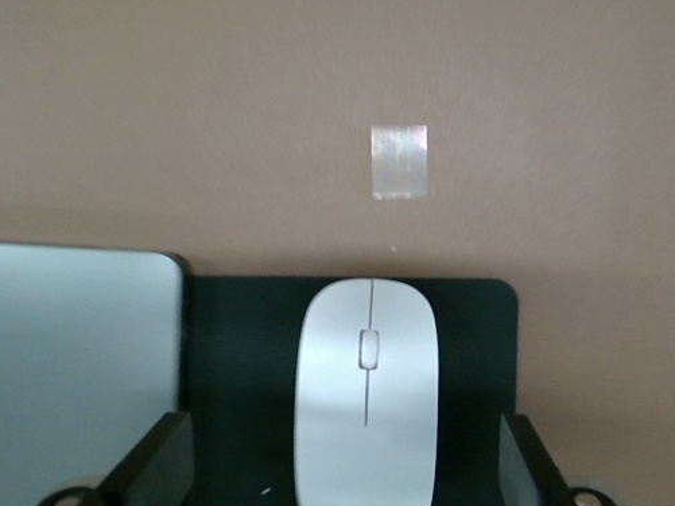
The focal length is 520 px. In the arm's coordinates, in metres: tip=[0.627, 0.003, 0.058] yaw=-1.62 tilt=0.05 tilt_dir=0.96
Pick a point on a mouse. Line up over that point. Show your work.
Mouse: at (368, 345)
Going straight down, the gripper lands at: (358, 381)
Error right in the picture ≈ 0.003 m
Error up in the picture ≈ 0.014 m
Picture right, in the arm's axes = (cos(yaw), sin(yaw)) = (cos(-1.62), sin(-1.62)) = (-0.049, -0.999)
Picture up, in the arm's axes = (-sin(yaw), cos(yaw)) = (0.999, -0.049)
Move = error right × picture right + error up × picture up = 0.003 × (-0.049, -0.999) + 0.014 × (0.999, -0.049) = (0.014, -0.004) m
Goal = tip + move = (0.627, 0.003) + (0.014, -0.004) = (0.641, -0.001) m
Distance to move = √(0.014² + (-0.004)²) = 0.015 m
Lined up before the move (within 0.02 m)? 0.015 < 0.02, so yes
